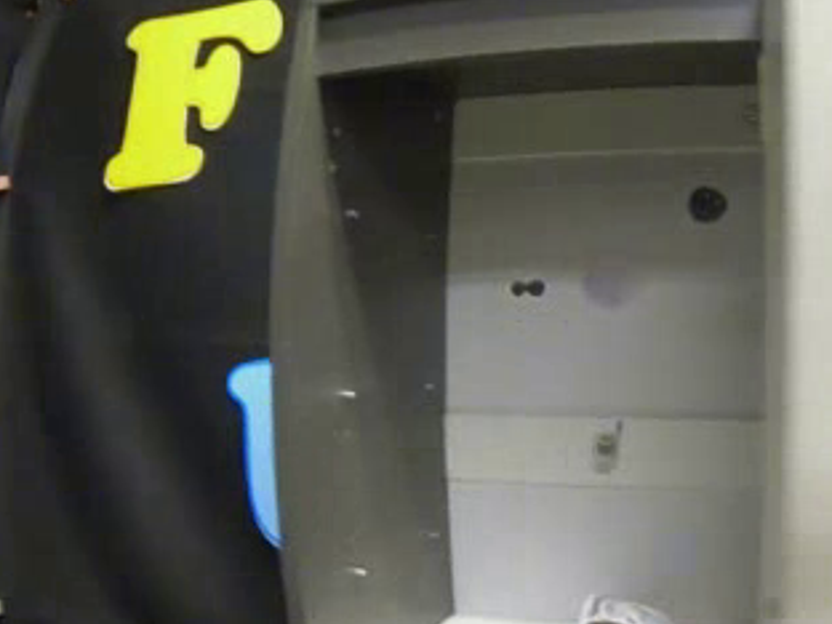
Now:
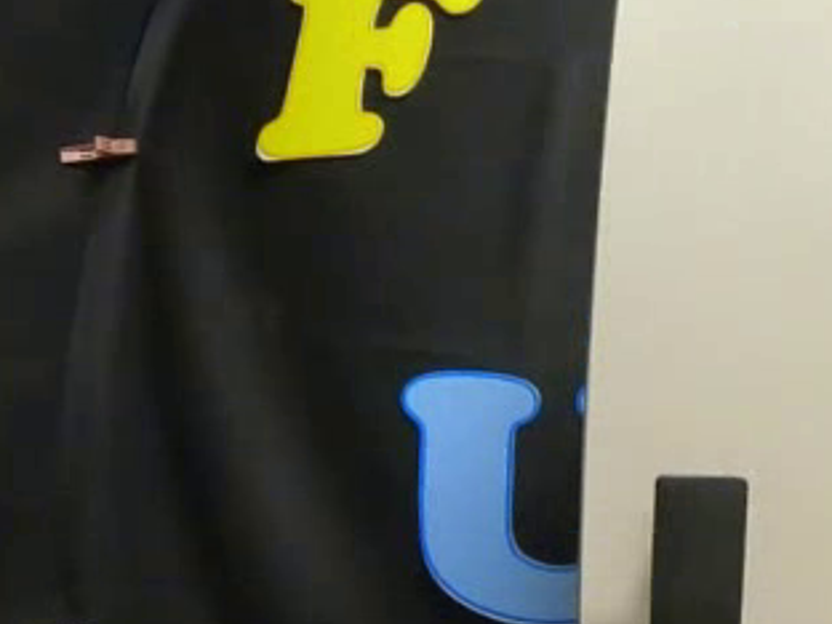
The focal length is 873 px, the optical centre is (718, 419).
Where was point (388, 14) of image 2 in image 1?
[204, 56]
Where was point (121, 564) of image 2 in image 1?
[21, 540]
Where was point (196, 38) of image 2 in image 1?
[53, 81]
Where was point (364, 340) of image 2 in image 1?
[202, 338]
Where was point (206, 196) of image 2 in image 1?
[69, 222]
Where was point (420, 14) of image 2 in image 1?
[230, 54]
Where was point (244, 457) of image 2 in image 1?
[110, 442]
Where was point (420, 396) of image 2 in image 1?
[240, 382]
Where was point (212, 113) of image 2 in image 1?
[69, 148]
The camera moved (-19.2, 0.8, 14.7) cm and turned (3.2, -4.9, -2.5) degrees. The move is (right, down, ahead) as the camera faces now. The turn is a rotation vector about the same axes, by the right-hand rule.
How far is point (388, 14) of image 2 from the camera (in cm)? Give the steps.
Same point in image 1: (204, 56)
Lens distortion: too large to triangulate
Depth ≈ 85.3 cm
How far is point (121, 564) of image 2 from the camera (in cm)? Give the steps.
Same point in image 1: (21, 540)
Lens distortion: too large to triangulate
Depth ≈ 82.9 cm
